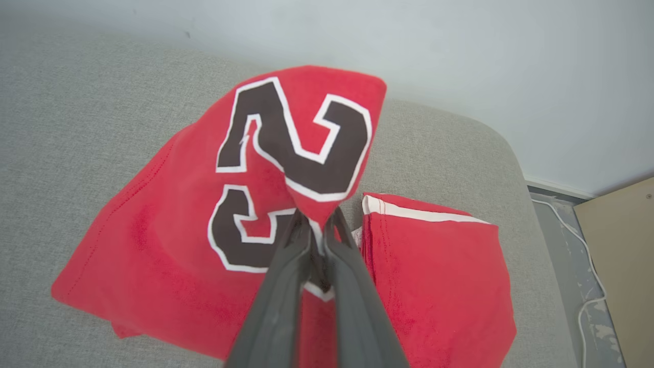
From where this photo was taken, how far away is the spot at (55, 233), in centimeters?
18 centimeters
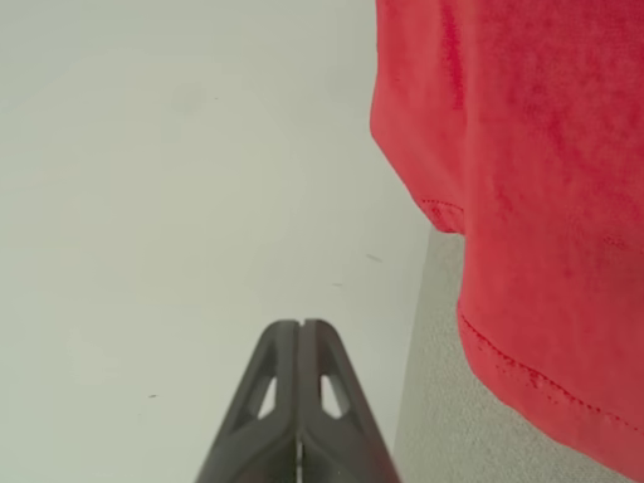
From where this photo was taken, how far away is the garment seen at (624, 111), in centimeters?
12 centimeters
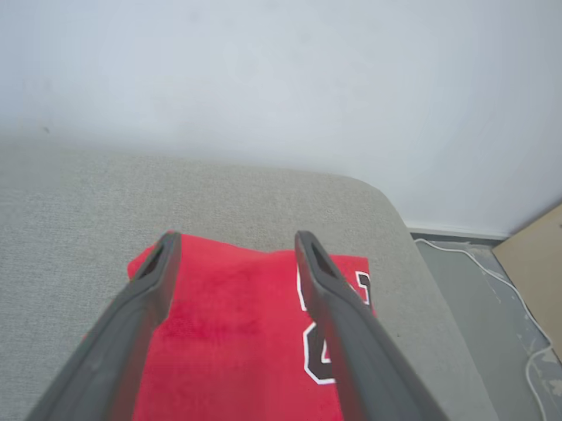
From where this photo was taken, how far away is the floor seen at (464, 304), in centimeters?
83 centimeters
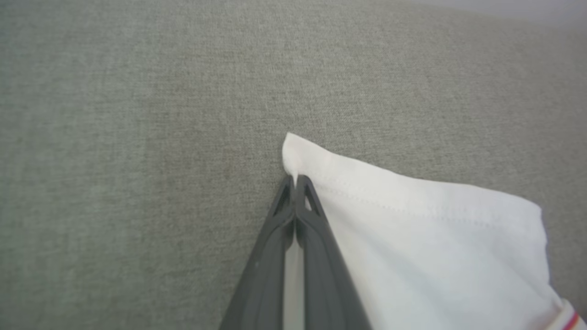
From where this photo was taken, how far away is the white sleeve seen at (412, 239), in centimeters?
10 centimeters
